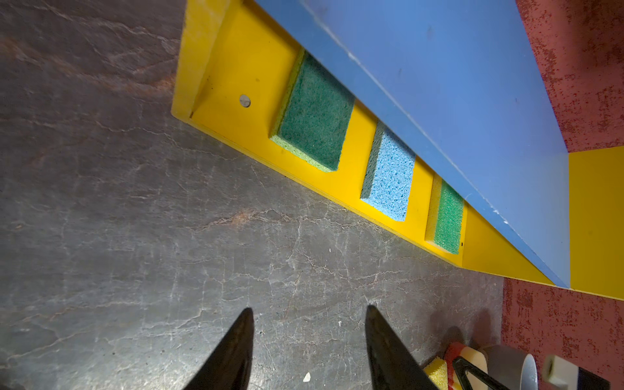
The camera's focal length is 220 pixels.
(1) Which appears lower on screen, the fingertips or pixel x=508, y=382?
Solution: Pixel x=508, y=382
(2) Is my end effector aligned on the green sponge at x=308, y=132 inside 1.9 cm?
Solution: No
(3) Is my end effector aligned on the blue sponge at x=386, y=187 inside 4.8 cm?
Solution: No
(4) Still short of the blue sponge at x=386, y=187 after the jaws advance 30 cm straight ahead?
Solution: No
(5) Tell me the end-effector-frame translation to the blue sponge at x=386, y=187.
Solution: Right by 9.8 cm / down by 2.8 cm / forward by 18.4 cm
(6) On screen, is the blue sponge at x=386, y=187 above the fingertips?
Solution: Yes
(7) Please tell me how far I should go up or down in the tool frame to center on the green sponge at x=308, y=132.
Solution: Up by 4.4 cm
